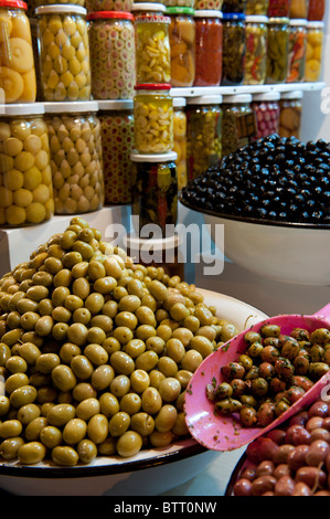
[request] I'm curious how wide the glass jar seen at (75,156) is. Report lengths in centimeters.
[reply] 8.3 cm, roughly.
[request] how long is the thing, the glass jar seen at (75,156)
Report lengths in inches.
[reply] Looks like 7.2 in.
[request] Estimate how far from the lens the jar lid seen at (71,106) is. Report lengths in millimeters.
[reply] I'd estimate 1359 mm.
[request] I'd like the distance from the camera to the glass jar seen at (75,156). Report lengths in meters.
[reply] It's roughly 1.375 m from the lens.
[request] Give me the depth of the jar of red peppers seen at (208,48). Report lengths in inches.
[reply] About 62.4 in.
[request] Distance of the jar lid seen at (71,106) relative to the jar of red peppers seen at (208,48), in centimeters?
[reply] The distance is about 36.2 cm.
